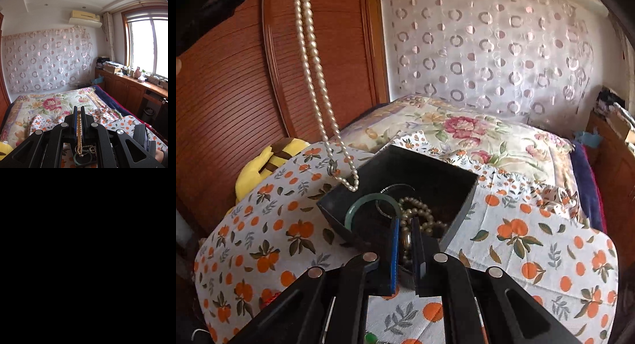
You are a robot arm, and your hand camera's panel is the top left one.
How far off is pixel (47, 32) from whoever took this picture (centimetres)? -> about 152.4 cm
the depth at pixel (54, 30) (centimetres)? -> about 157.2 cm
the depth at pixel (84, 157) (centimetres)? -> about 22.5 cm
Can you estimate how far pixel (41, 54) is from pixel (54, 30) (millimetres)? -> about 673 mm
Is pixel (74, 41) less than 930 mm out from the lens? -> no
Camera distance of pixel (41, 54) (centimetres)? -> about 164.4 cm
